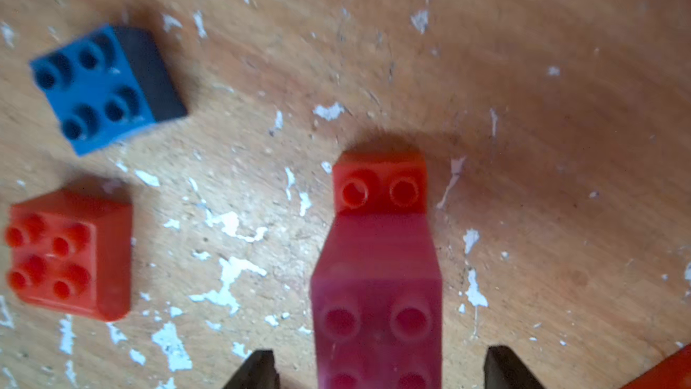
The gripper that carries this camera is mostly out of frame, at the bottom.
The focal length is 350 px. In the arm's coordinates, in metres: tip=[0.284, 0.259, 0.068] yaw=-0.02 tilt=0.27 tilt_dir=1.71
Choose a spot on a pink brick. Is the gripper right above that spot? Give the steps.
Pink brick: at (376, 295)
Where the gripper would land: (383, 368)
Offset right in the picture ~ -0.001 m
Offset up in the picture ~ 0.025 m
Picture right, in the arm's axes = (cos(yaw), sin(yaw)) = (cos(-0.02), sin(-0.02)) = (1.000, -0.020)
Picture up, in the arm's axes = (-sin(yaw), cos(yaw)) = (0.020, 1.000)
Move = offset right * picture right + offset up * picture up = -0.001 * (1.000, -0.020) + 0.025 * (0.020, 1.000) = (-0.001, 0.025) m
Goal = tip + move = (0.284, 0.259) + (-0.001, 0.025) = (0.283, 0.284) m
Length of the move = sqrt((-0.001)**2 + 0.025**2) = 0.025 m
Lined up (within 0.02 m)? 0.025 >= 0.02, so no
